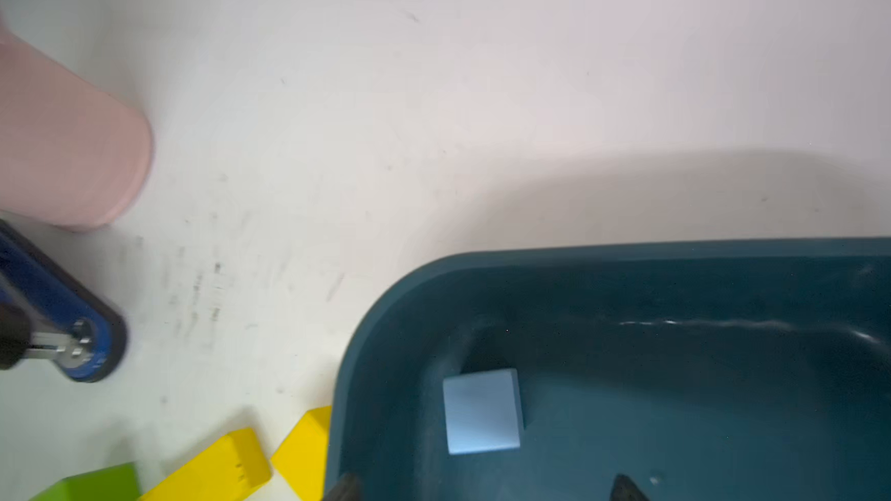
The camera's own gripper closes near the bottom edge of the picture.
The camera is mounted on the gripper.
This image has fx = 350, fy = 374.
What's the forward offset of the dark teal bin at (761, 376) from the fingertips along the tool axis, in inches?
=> 2.5 in
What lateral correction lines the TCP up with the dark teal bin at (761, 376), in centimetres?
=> 12.3 cm to the right
